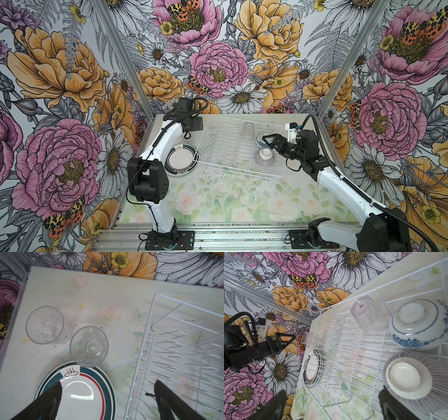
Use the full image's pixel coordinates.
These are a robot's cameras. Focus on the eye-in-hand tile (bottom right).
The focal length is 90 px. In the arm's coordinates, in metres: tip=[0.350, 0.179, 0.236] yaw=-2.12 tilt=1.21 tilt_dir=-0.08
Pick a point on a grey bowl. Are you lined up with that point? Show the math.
Grey bowl: at (416, 379)
Going straight down, the gripper lands at: (405, 396)
Error right in the image ≈ 0.046 m
Error up in the image ≈ 0.021 m
Image right, in the arm's axes = (cos(yaw), sin(yaw)) = (cos(-2.12), sin(-2.12)) = (-0.522, -0.853)
Image up, in the arm's axes = (-sin(yaw), cos(yaw)) = (0.853, -0.522)
Move = error right × image right + error up × image up = 0.046 × (-0.522, -0.853) + 0.021 × (0.853, -0.522) = (-0.006, -0.050) m
Target = tip + move = (0.350, 0.179) + (-0.006, -0.050) = (0.344, 0.129) m
Length of the move = √((-0.006)² + (-0.050)²) = 0.050 m
Lined up (within 0.02 m)? 0.050 ≥ 0.02, so no
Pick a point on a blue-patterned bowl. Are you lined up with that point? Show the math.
Blue-patterned bowl: at (420, 324)
Going straight down, the gripper lands at: (405, 396)
Error right in the image ≈ 0.082 m
Error up in the image ≈ 0.109 m
Image right, in the arm's axes = (cos(yaw), sin(yaw)) = (cos(-2.12), sin(-2.12)) = (-0.522, -0.853)
Image up, in the arm's axes = (-sin(yaw), cos(yaw)) = (0.853, -0.522)
Move = error right × image right + error up × image up = 0.082 × (-0.522, -0.853) + 0.109 × (0.853, -0.522) = (0.050, -0.127) m
Target = tip + move = (0.350, 0.179) + (0.050, -0.127) = (0.400, 0.052) m
Length of the move = √(0.050² + (-0.127)²) = 0.136 m
Lined up (within 0.02 m)? 0.136 ≥ 0.02, so no
